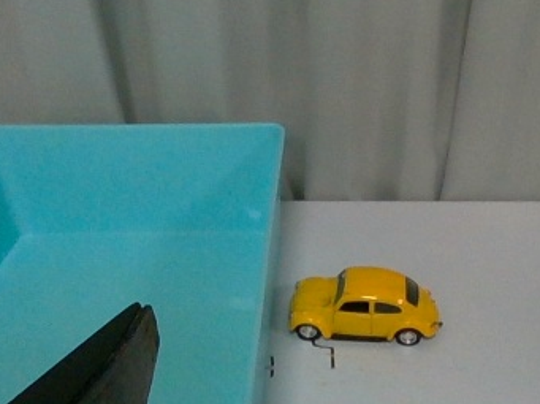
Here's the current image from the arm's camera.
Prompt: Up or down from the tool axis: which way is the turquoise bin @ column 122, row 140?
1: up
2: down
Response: 2

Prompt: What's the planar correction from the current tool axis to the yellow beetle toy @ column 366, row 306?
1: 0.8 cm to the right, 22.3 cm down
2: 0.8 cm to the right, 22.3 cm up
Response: 1

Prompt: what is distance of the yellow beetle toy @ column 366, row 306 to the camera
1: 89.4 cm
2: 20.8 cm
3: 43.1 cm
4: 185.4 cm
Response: 3

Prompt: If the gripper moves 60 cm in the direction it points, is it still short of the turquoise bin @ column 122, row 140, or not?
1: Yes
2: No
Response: 2

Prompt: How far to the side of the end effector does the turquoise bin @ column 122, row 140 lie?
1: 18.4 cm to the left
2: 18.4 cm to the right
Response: 1

